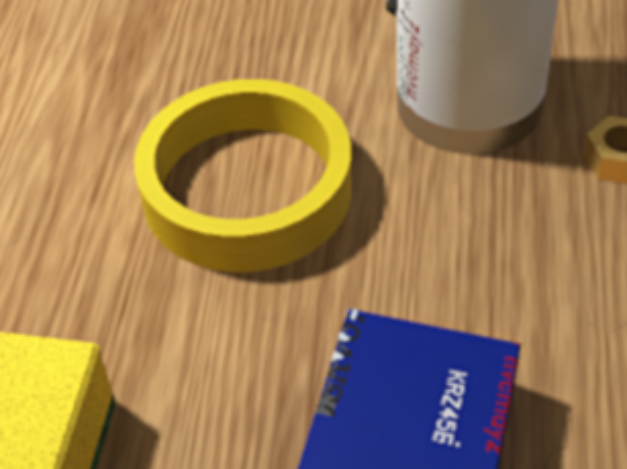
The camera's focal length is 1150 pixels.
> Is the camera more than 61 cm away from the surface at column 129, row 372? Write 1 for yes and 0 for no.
0
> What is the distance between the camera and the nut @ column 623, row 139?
51.1 cm
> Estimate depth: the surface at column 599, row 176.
50.2 cm
